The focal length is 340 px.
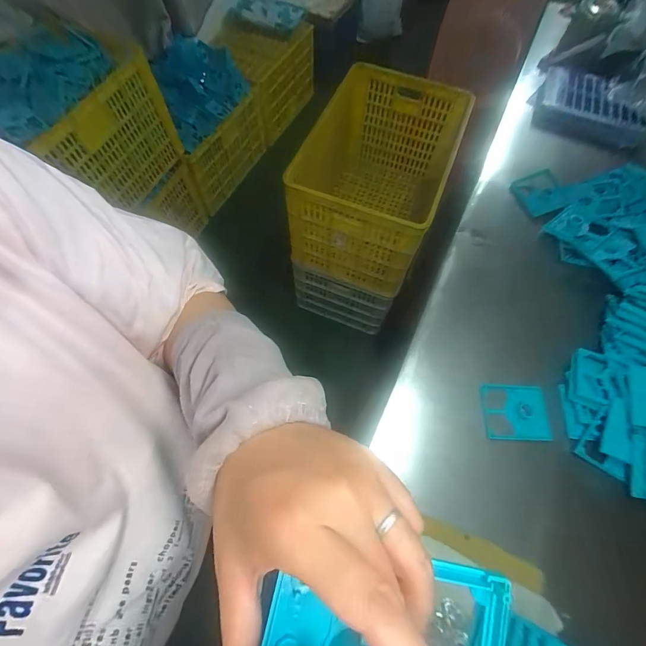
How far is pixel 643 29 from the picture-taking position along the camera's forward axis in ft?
3.446

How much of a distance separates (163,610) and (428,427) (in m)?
0.485

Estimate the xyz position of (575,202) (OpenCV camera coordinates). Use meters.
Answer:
(0.617, -0.295, 0.826)

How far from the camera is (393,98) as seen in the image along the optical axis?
130.3 cm

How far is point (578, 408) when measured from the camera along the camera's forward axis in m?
0.624

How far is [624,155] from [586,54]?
39.1cm

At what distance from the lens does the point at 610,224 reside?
784 millimetres

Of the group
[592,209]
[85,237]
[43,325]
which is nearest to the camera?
[43,325]

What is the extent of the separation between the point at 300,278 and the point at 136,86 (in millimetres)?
877

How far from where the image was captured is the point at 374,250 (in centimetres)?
106.3

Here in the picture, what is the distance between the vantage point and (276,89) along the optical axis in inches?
86.84

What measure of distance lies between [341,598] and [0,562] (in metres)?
0.190

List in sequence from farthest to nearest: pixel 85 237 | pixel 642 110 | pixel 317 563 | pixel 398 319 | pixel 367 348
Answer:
pixel 367 348, pixel 398 319, pixel 642 110, pixel 85 237, pixel 317 563

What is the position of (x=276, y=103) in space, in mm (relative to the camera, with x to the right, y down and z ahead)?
(-309, -1455, 2243)

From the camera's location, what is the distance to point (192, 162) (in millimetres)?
1625

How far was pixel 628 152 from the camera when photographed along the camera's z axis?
1.012 meters

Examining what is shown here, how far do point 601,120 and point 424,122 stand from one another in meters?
0.568

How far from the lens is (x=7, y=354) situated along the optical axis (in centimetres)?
18.4

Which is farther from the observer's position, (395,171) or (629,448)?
(395,171)

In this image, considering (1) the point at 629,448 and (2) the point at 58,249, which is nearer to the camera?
(2) the point at 58,249

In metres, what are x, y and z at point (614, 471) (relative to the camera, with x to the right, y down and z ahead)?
(0.510, 0.260, 0.591)

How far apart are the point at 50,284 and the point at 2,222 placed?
38 millimetres

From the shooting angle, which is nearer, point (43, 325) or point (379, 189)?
point (43, 325)
